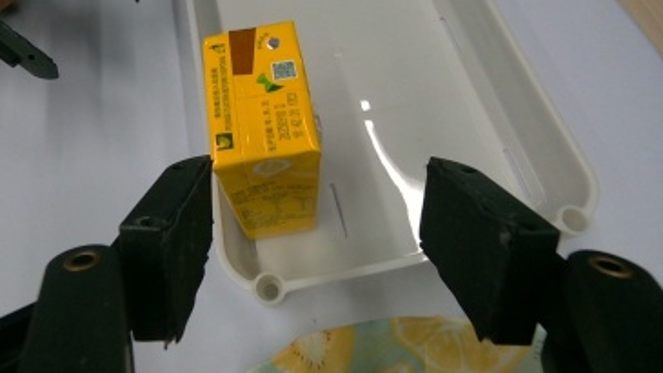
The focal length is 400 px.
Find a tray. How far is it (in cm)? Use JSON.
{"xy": [425, 86], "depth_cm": 27.9}
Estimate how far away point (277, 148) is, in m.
0.143
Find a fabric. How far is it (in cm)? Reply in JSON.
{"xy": [415, 344], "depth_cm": 16.1}
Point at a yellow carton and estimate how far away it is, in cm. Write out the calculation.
Pixel: (264, 141)
Opposite edges: (210, 140), (314, 123)
Size in the image = √((314 - 210)² + (140 - 123)²) = 105 px
True size ≈ 3.9 cm
Distance = focal length × true size / size in the image = 400 × 3.9 / 105 = 14.9 cm
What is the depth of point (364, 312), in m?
0.220
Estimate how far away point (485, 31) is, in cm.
26.9
